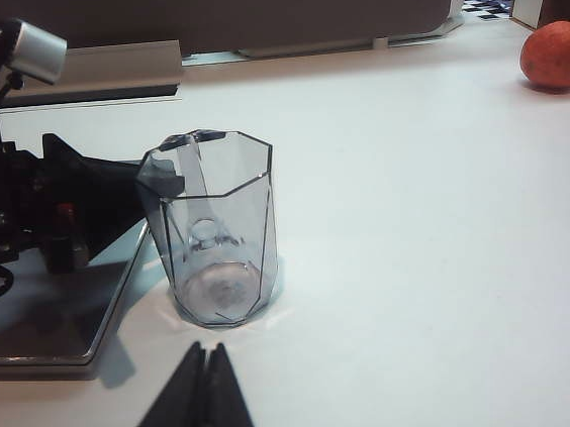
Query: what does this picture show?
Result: it shows a see-through cup on a white tabletop next to a black mechanical part, with a round reddish-orange object off to the far right.
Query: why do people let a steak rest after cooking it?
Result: resting helps the meat hold on to more of its juices when it's cut.
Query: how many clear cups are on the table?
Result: there is one clear cup.
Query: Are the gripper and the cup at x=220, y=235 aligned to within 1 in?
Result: No
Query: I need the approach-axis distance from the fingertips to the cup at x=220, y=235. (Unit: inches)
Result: 5.1 in
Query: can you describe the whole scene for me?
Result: a clear, faceted cup sits on a white surface, with a black mechanical part reaching in from the left beside it. a dark tray-like object lies at the lower left, and a round reddish-orange object sits at the top right. a dark tip pokes in at the bottom, and there are some dark and grey shapes along the back.
